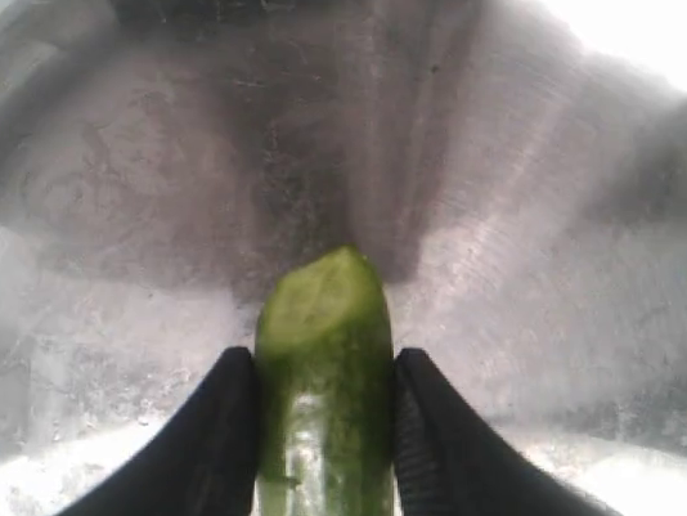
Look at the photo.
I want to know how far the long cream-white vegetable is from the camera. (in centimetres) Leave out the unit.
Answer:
not in view
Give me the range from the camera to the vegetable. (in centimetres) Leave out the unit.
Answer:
10.9
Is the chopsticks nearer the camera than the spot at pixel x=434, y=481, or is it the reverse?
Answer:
no chopsticks visible
